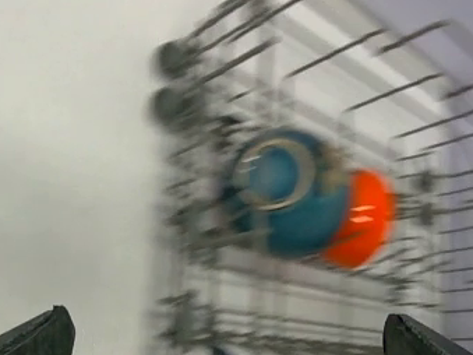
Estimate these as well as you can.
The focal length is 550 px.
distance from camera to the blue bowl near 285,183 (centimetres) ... 45.1
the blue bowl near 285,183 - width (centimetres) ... 10.8
